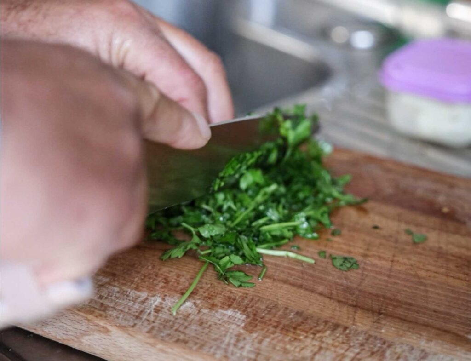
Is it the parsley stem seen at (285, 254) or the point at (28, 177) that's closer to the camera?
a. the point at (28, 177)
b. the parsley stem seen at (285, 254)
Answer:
a
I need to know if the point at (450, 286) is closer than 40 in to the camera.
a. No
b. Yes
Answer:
b
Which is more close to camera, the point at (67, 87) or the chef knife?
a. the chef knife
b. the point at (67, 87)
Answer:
b
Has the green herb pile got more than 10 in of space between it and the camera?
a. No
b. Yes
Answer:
b
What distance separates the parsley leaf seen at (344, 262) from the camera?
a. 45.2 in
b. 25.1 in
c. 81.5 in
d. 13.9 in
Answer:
b
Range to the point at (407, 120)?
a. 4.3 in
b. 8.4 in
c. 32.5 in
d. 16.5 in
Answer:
c
